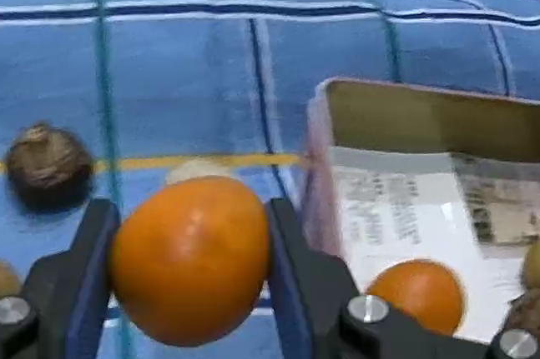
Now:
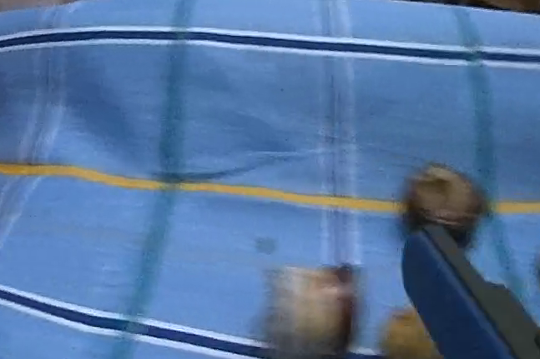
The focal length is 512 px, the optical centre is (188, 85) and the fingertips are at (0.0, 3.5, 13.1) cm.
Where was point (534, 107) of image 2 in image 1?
[172, 59]
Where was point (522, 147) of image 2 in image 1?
[158, 102]
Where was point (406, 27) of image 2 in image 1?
out of view
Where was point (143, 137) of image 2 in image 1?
out of view
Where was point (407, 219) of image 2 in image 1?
[9, 179]
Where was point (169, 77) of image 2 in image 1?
out of view
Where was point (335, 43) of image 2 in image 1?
out of view
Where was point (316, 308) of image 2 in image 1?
out of view
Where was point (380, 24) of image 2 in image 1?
out of view
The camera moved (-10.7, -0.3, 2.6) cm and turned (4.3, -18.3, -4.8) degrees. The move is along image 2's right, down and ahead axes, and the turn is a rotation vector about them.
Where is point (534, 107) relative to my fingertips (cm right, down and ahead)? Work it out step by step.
Same point in image 1: (172, 59)
Lens distortion: too large to triangulate
Depth ≈ 21.9 cm
Right of the camera ≈ 17.8 cm
Down from the camera ≈ 1.2 cm
Offset = (right, down, depth) - fingertips = (17.8, 1.2, 21.9) - (0.0, 3.5, 13.1) = (17.8, -2.3, 8.8) cm
Between the fingers? no
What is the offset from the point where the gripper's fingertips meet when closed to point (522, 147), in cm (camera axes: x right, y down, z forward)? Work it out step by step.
Same point in image 1: (158, 102)
Lens distortion: too large to triangulate
Depth ≈ 21.6 cm
Right of the camera ≈ 16.8 cm
Down from the camera ≈ 3.2 cm
Offset = (right, down, depth) - fingertips = (16.8, 3.2, 21.6) - (0.0, 3.5, 13.1) = (16.8, -0.3, 8.5) cm
Between the fingers? no
